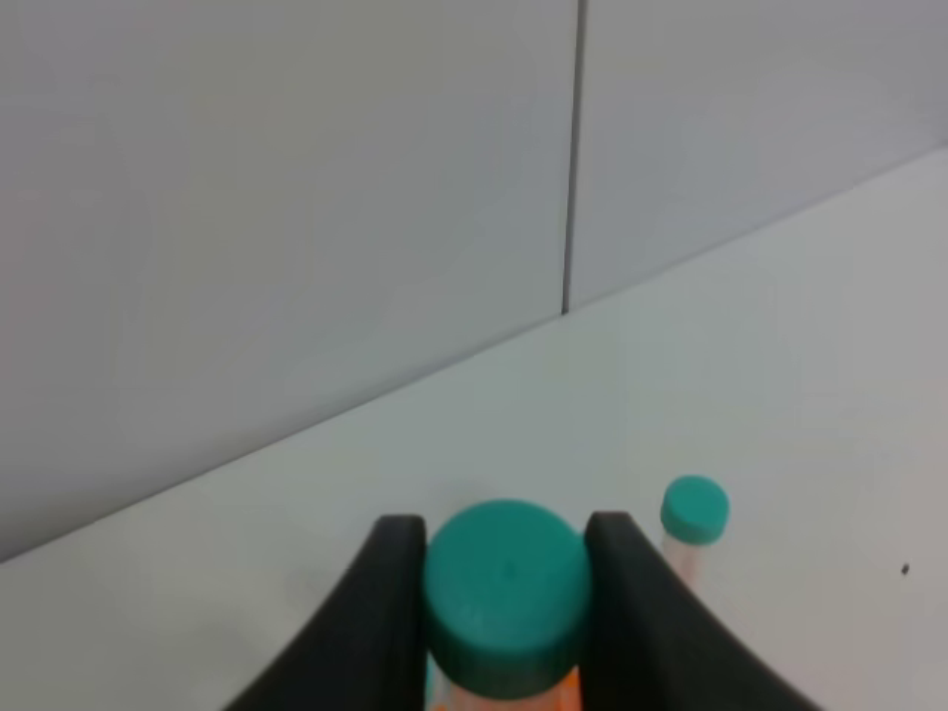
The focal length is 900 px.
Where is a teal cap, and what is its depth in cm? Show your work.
Location: (508, 581)
Endpoints: (425, 599), (588, 599)
Span in pixels = 588 - 425 = 163 px
True span ~ 1.8 cm
Depth = focal length * true span / span in pixels = 900 * 1.8 / 163 = 9.9 cm
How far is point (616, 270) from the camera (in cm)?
54.5
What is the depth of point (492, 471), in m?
0.448
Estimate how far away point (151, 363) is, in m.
0.405
